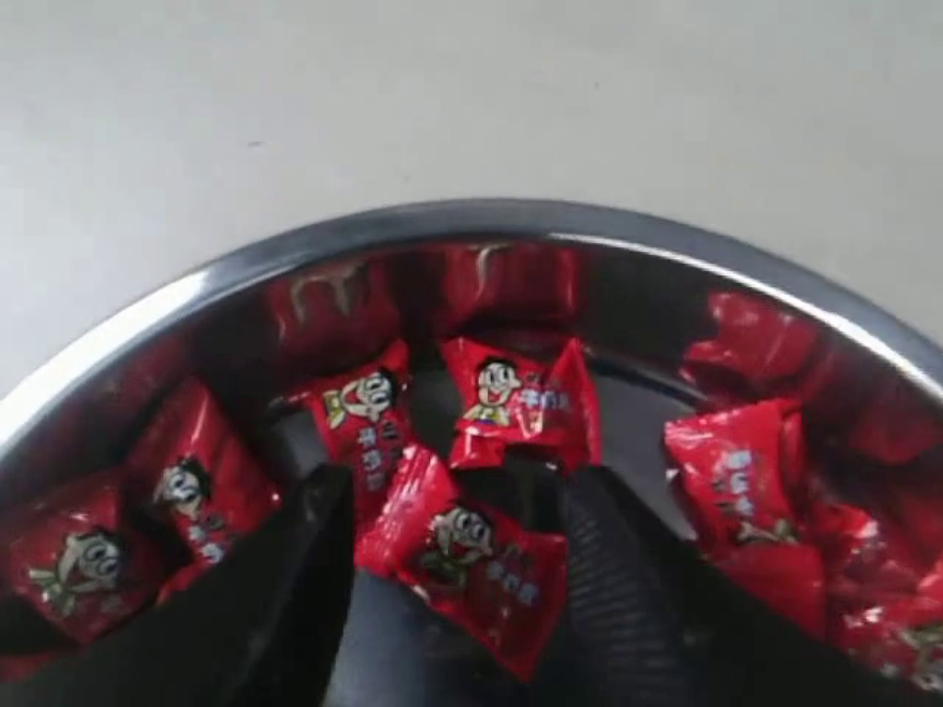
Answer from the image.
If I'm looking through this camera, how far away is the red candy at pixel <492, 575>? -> 140 mm
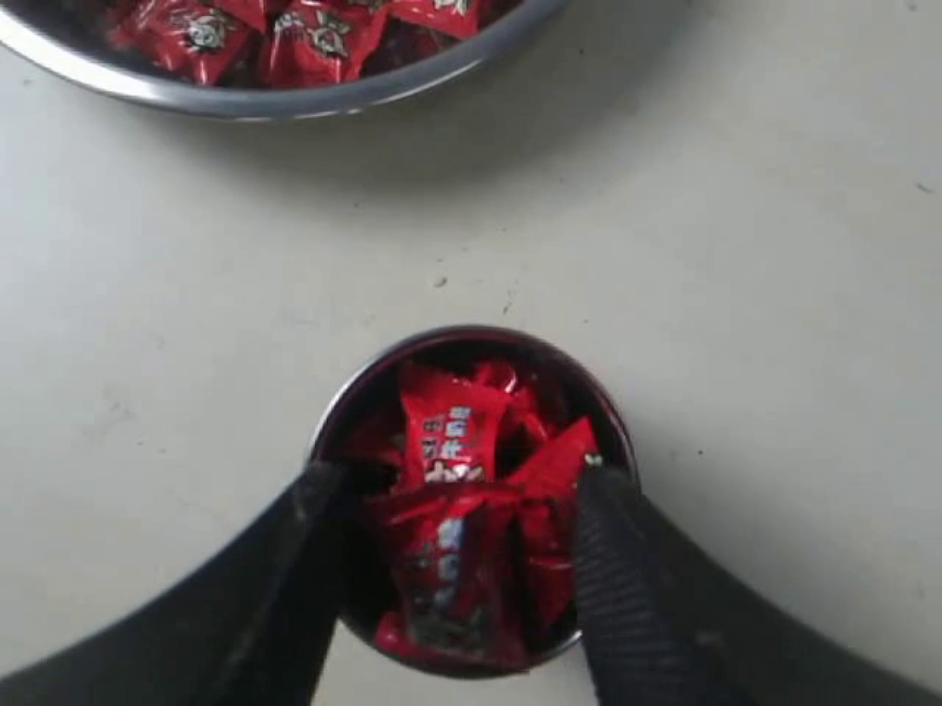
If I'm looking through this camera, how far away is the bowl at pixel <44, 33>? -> 187 mm
